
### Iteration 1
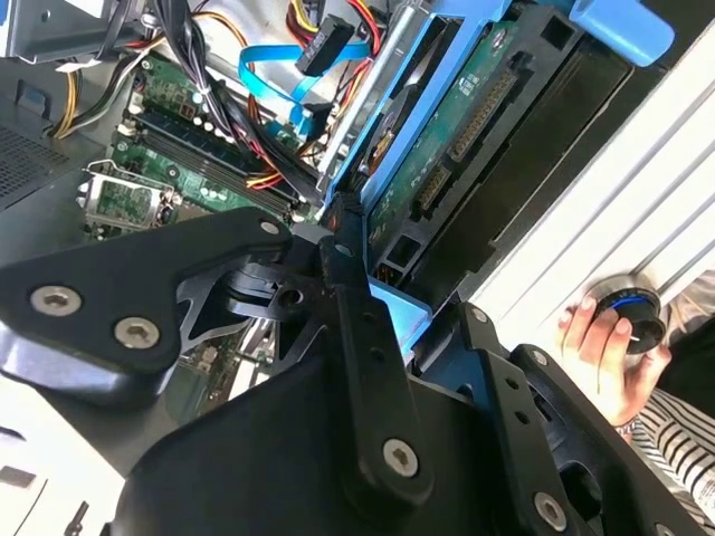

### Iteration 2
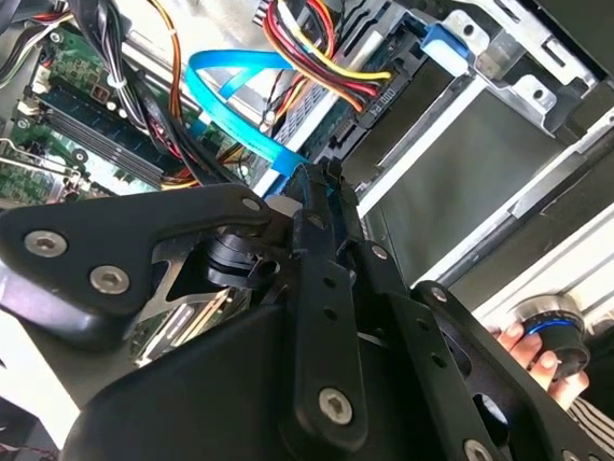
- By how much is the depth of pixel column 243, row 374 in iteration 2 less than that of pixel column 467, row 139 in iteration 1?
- 4.3 centimetres
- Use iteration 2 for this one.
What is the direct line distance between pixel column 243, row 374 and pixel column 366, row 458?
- about 2.3 centimetres
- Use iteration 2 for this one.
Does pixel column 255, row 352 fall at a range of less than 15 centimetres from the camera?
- yes
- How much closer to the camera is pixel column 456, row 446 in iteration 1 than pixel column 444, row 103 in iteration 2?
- 8.3 centimetres
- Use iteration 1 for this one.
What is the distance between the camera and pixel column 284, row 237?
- about 11.2 centimetres
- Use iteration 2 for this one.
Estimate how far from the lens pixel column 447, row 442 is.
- about 6.7 centimetres
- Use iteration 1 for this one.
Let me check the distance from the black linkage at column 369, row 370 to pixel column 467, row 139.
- about 6.8 centimetres
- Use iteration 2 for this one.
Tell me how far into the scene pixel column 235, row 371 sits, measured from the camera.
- about 6.9 centimetres
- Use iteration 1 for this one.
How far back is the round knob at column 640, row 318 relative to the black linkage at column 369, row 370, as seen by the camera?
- about 33.2 centimetres
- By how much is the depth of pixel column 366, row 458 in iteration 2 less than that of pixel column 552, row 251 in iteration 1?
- 36.2 centimetres
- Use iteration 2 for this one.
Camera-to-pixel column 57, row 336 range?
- about 6.6 centimetres
